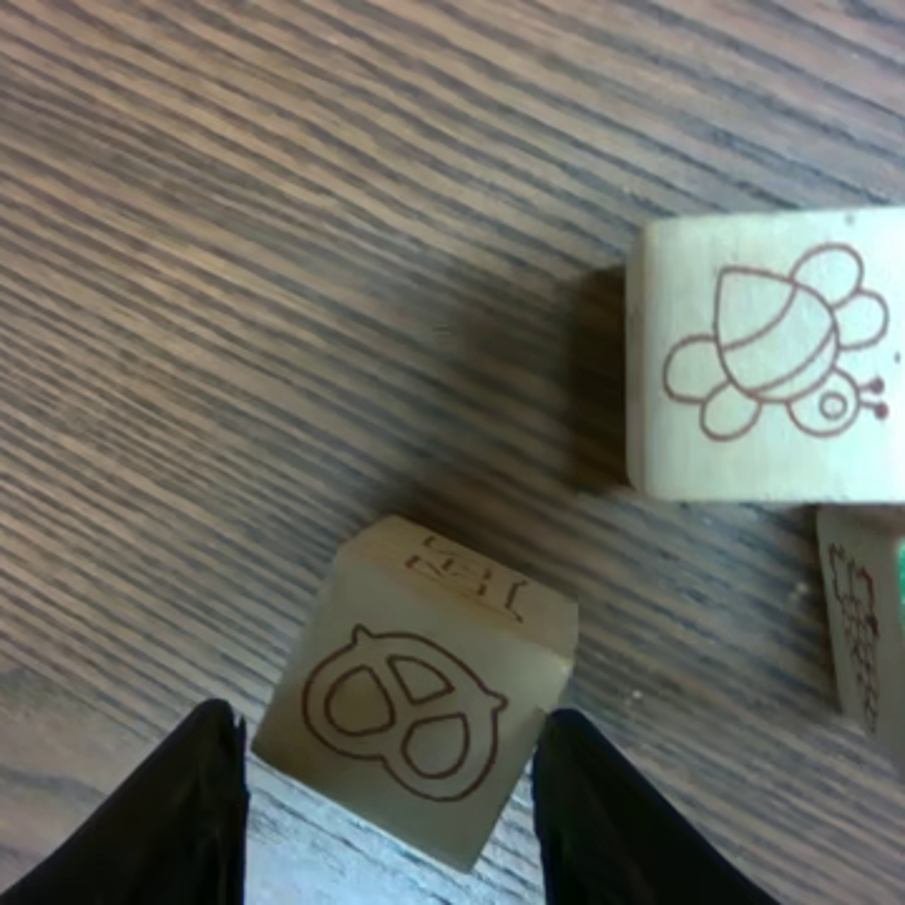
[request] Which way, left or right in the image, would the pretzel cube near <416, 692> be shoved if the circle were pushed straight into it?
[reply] left
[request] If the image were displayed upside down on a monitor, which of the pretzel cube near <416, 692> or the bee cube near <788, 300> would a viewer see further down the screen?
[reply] the bee cube
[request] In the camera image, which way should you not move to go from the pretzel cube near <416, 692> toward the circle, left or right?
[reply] left
